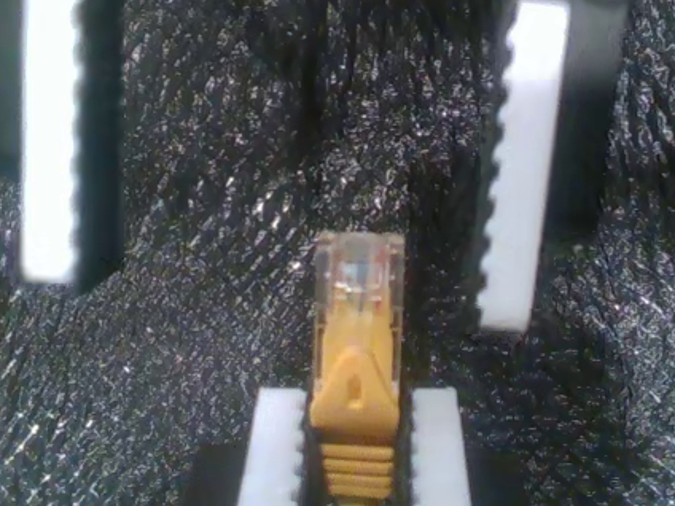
Say the depth of the spot at (244,398).
(a) 219 mm
(b) 393 mm
(b) 393 mm
For this image, determine the depth of the spot at (664,416).
(a) 362 mm
(b) 191 mm
(a) 362 mm
What depth would a depth sensor at the camera report for the spot at (293,185)?
(a) 161 mm
(b) 254 mm
(c) 102 mm
(d) 402 mm
(d) 402 mm
Please report the distance between the lens and the spot at (651,435).
(a) 615 mm
(b) 362 mm
(b) 362 mm
Distance from the spot at (293,185) to the spot at (416,185)?
(a) 85 mm
(b) 51 mm
(b) 51 mm
Taking depth into account, what's the distance between the spot at (244,398) and the spot at (312,128)?
(a) 175 mm
(b) 114 mm
(b) 114 mm
Guess how far the spot at (312,128) is from the lens.
(a) 403 mm
(b) 803 mm
(a) 403 mm
the depth at the spot at (577,307)?
(a) 374 mm
(b) 757 mm
(a) 374 mm
